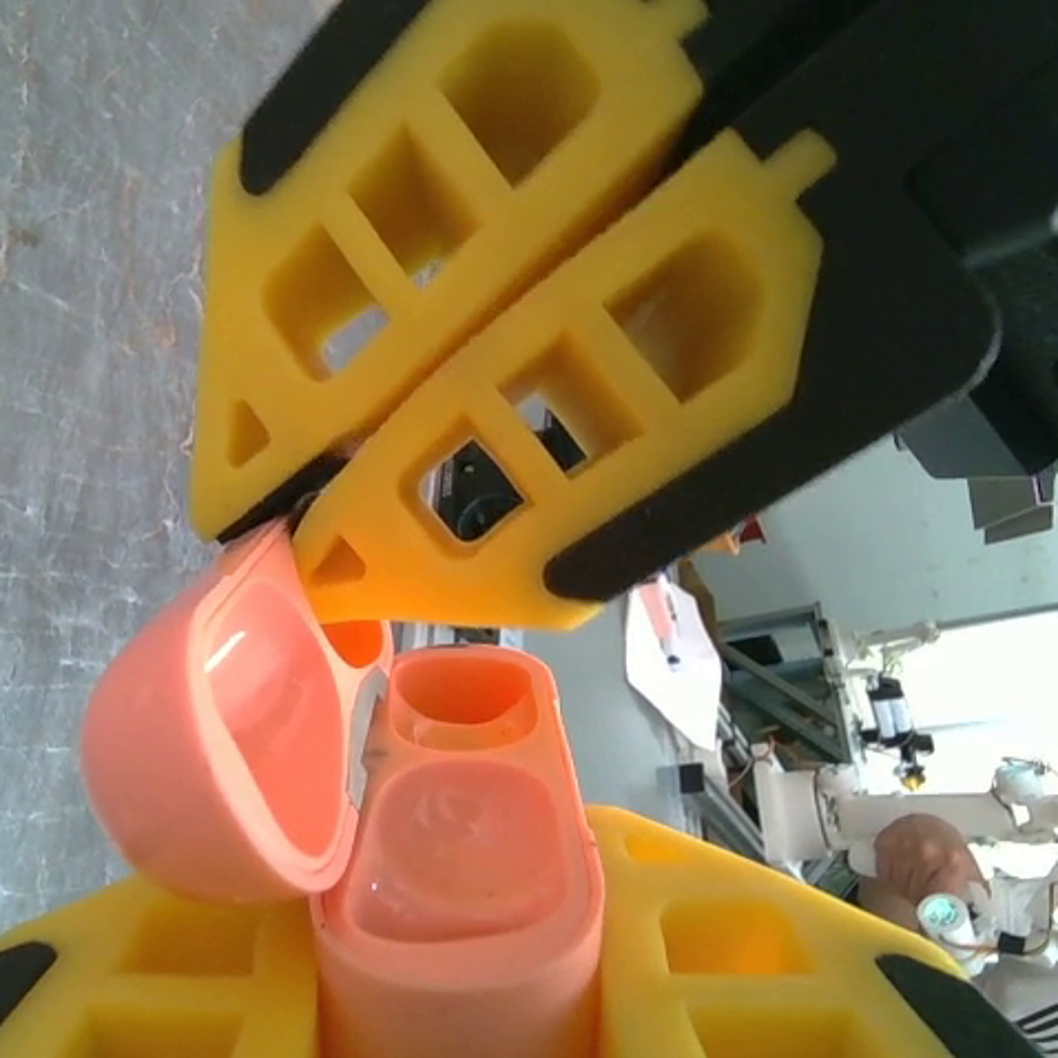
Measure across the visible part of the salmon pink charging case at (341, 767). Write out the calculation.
True size ~ 4.0 cm
Endpoints: (174, 602), (596, 1019)
Apparent size = sqrt((596 - 174)**2 + (1019 - 602)**2) = 593 px
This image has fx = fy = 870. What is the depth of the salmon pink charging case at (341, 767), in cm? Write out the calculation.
Distance = focal length * true size / apparent size = 870 * 4.0 / 593 = 5.9 cm
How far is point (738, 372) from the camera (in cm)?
6.5
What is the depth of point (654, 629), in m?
0.882
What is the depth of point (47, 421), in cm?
28.5
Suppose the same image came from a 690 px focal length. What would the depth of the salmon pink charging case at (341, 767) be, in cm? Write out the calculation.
Distance = focal length * true size / apparent size = 690 * 4.0 / 593 = 4.7 cm
